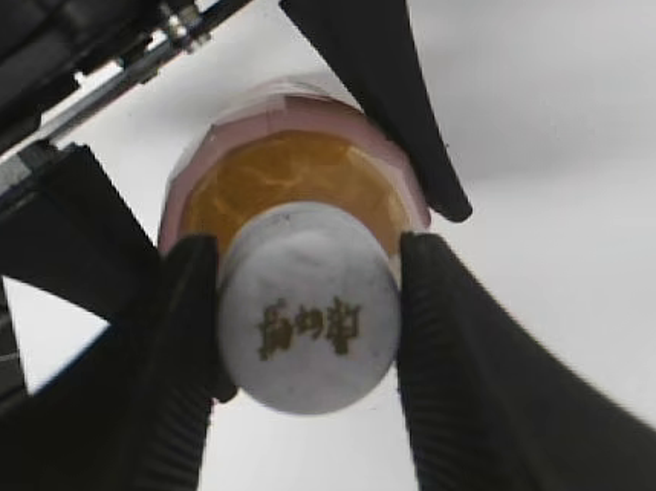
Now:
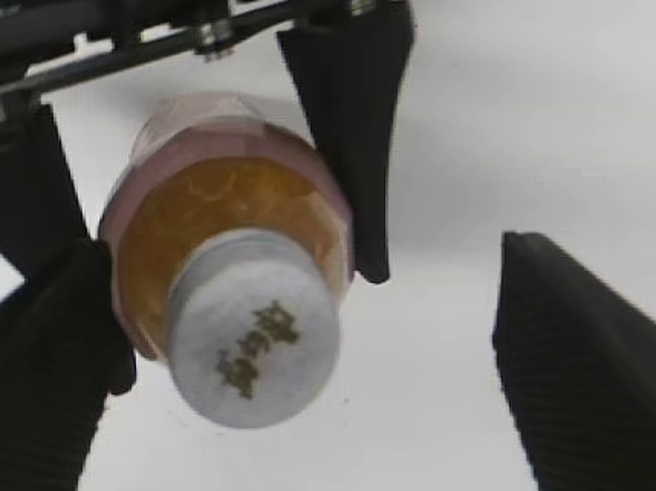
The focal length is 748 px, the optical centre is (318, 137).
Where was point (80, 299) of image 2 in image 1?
on the gripper
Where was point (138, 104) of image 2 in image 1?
[198, 115]
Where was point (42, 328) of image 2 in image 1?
on the gripper
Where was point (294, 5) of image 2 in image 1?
out of view
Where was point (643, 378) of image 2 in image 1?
on the gripper
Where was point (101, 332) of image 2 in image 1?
on the gripper
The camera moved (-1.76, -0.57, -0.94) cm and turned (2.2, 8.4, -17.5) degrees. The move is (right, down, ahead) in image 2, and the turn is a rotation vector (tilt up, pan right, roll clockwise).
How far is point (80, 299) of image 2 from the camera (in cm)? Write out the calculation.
In image 1: it moves with the camera, so can't triangulate
Depth by eye ≈ 10.1 cm
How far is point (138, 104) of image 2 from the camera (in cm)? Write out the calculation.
In image 1: (198, 115)
Lens distortion: small
Corrected for the turn = (198, 115) rotated by (-2.2, -8.4, 17.5) degrees = (92, 90)
Shift in x = 92 − 138 = -46 px
Pixels from centre = 92 − 318 = -226 px
Depth = (focal length × move right − pixels from centre × move ahead) / shift = (748 × (-1.76) − (-226) × (-0.94)) / (-46) = (-1316.48 − 212.44) / (-46) = -1528.92 / (-46) = 33.2 cm
